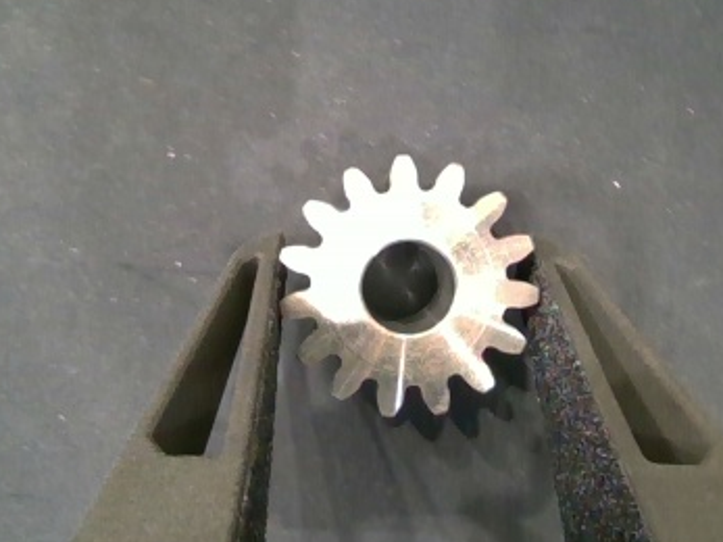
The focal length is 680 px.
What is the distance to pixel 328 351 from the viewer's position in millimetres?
114

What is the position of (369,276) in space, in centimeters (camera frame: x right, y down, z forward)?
(0.1, 0.1, 12.6)

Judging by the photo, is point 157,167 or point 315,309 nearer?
point 315,309

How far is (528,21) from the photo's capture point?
137 mm

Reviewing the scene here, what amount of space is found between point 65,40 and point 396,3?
0.07m

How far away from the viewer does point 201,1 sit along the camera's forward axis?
134 mm

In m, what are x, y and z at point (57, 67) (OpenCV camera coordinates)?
(-0.061, -0.041, 0.134)

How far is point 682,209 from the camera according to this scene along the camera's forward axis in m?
0.14

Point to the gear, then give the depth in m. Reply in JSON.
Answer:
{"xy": [407, 288], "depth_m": 0.127}

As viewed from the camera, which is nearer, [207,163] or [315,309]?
[315,309]

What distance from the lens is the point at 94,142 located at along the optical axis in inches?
5.30

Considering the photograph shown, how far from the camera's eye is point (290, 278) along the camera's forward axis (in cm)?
13.3

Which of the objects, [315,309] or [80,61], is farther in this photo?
[80,61]

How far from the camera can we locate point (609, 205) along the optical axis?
5.48 inches

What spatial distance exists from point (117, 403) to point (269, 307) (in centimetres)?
5.6

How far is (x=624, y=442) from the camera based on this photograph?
7.9 centimetres

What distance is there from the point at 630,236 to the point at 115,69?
11.0 cm

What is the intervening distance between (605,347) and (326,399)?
0.06 meters
